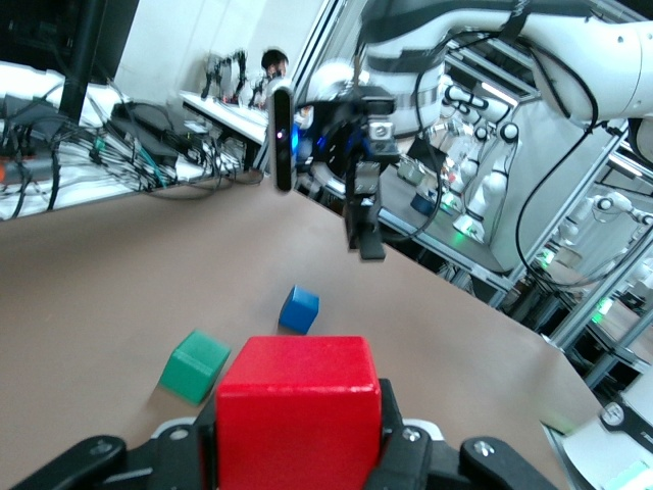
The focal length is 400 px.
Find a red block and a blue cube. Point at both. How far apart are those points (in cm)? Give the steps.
Red block: at (295, 408), depth: about 11.6 cm
Blue cube: at (299, 308), depth: about 62.0 cm
Gap in the image plane: about 5.9 cm
Depth gap = 62.0 - 11.6 = 50.4 cm
Straight-line distance = sqrt(gap in the image plane^2 + depth gap^2) = sqrt(5.9^2 + 50.4^2) = 50.7 cm
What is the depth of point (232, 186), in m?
1.113
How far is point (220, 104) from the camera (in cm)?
231.0
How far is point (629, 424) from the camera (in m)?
0.652
